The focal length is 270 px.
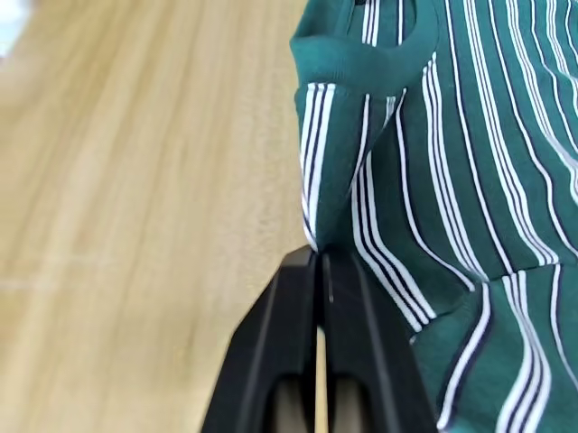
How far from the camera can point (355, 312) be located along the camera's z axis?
0.06m

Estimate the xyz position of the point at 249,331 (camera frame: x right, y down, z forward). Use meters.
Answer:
(-0.010, 0.022, 0.061)

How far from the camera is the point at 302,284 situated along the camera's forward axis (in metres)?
0.07

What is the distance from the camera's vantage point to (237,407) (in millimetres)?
49

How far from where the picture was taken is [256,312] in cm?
6.4

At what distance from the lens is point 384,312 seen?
0.06m

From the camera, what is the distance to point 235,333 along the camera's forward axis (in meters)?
0.06

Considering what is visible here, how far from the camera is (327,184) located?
0.287 ft

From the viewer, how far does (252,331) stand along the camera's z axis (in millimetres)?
61

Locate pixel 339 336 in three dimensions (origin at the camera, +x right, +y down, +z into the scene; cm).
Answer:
(0.9, 2.2, 5.8)

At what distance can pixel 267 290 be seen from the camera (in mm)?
69

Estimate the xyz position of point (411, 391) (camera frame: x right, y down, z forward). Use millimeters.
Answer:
(21, 28, 49)
